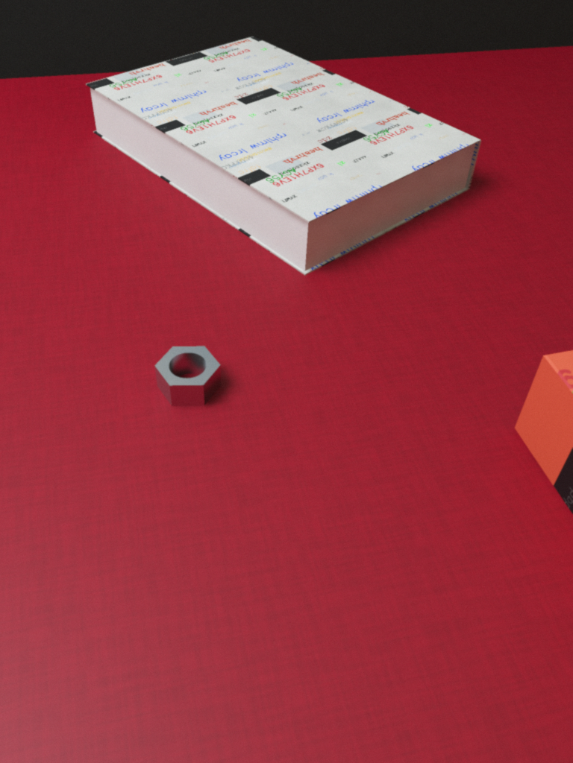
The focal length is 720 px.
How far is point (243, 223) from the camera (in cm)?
42.6
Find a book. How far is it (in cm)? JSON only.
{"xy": [283, 147], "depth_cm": 43.3}
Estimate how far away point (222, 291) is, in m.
0.388
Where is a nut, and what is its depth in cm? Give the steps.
Position in the image: (188, 365)
Edge pixels: (156, 376), (220, 376)
Apparent size = 220 - 156 = 64 px
True size ≈ 2.9 cm
Depth = focal length · true size / apparent size = 720 · 2.9 / 64 = 32.6 cm
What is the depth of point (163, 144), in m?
0.452
